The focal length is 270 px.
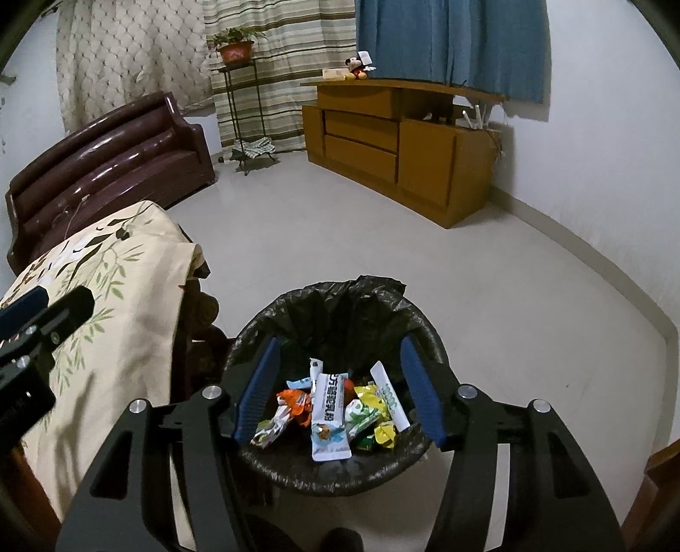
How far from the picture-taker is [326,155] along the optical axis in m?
1.796

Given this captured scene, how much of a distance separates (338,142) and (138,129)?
6.000ft

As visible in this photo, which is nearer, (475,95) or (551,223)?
(475,95)

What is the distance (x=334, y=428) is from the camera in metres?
0.253

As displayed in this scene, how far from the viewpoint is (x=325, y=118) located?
1586 mm

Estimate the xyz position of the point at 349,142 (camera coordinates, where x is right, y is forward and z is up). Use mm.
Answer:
(59, 1517, 836)

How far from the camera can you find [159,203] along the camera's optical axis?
63.32 inches

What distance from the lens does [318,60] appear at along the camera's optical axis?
66.44 inches

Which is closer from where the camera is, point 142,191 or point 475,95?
point 475,95

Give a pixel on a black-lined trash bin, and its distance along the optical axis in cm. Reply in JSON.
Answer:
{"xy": [341, 299], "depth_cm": 32.9}

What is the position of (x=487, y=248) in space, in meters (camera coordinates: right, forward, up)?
(0.709, 1.138, 0.131)

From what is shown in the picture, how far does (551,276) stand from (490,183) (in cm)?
64.0

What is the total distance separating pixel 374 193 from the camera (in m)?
1.576

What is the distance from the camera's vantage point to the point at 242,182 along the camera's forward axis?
6.222 feet

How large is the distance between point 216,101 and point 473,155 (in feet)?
7.576

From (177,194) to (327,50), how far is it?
5.607 ft

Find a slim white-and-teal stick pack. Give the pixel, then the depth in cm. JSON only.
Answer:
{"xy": [390, 402], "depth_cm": 28.0}

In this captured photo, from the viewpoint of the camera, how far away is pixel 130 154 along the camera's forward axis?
1570mm

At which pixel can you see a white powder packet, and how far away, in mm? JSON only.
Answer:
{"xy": [328, 410], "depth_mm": 265}
